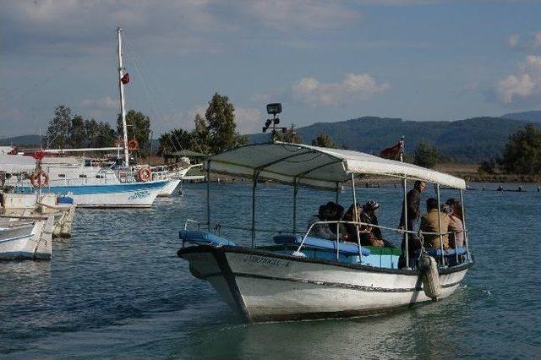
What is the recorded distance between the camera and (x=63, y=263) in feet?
91.8

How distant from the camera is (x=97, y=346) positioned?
16344 mm

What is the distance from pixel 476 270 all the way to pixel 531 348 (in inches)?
448

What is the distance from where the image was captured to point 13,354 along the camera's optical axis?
15789 millimetres

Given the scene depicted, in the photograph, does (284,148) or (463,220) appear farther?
(463,220)

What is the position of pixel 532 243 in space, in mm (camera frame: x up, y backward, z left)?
(-2846, -38031, -11669)

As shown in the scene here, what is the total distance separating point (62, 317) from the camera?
19.0 meters

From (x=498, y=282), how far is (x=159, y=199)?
5206cm

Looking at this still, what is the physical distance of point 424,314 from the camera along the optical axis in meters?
19.6

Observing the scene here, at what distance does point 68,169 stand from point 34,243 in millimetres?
34648

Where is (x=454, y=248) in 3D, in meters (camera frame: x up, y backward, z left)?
(-1.73, -21.47, -4.63)

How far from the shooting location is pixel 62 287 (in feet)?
75.6

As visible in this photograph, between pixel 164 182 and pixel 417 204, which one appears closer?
pixel 417 204

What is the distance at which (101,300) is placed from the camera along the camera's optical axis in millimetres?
21266

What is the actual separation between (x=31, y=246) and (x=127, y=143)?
128 feet

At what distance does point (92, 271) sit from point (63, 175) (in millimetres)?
36005

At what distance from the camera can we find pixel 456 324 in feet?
63.3

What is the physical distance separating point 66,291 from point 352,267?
29.4 feet

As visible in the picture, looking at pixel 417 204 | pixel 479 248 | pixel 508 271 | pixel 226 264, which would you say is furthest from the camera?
pixel 479 248

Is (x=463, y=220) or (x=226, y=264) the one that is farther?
(x=463, y=220)

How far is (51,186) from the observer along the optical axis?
195ft

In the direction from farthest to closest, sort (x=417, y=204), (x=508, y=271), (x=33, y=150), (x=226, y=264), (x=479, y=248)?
(x=33, y=150), (x=479, y=248), (x=508, y=271), (x=417, y=204), (x=226, y=264)

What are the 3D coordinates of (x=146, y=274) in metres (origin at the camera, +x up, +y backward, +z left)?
(-2.90, -26.20, 3.81)
